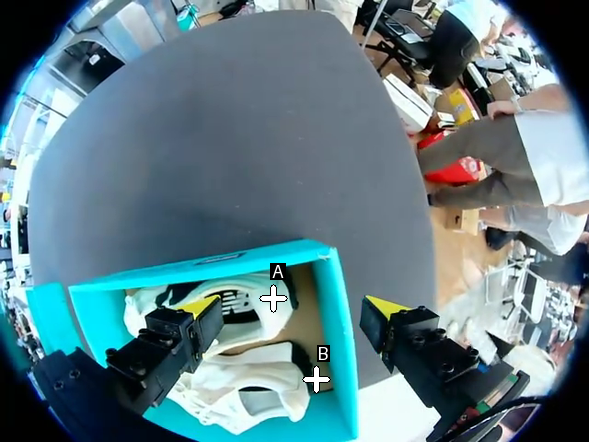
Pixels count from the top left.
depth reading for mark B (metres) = 0.268
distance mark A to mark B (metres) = 0.240
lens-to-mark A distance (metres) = 0.168
